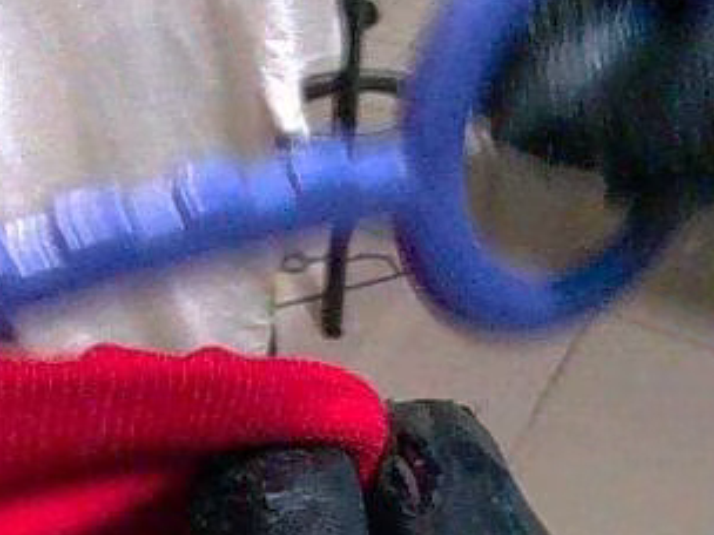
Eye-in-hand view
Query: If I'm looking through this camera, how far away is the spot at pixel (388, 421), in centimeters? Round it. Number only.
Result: 8
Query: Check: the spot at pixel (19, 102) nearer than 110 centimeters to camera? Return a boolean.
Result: true
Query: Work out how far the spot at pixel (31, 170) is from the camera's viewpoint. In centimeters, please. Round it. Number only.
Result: 70
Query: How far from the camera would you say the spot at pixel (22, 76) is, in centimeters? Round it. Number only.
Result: 67
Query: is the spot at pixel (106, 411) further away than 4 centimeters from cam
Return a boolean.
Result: true
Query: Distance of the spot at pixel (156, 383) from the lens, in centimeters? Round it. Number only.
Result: 7
